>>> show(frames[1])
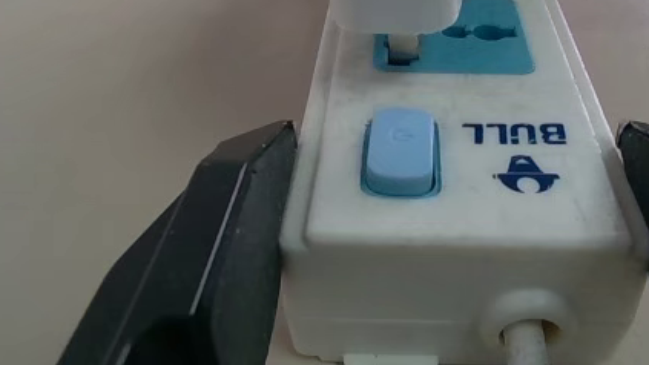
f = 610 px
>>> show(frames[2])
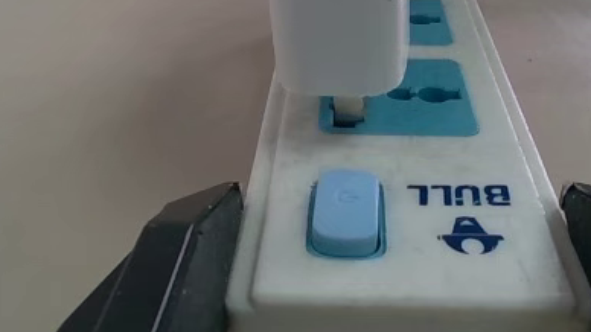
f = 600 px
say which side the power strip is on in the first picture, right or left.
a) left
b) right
b)
